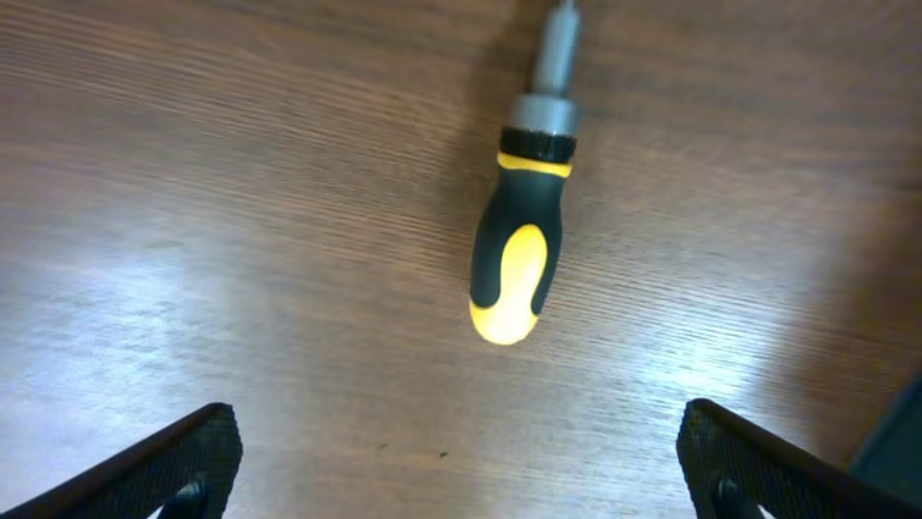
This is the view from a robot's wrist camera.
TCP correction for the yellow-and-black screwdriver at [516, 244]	Right: 18mm; up: 12mm
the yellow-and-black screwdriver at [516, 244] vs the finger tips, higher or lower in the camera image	Higher
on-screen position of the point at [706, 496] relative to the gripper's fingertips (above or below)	Below
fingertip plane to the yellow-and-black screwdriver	65mm
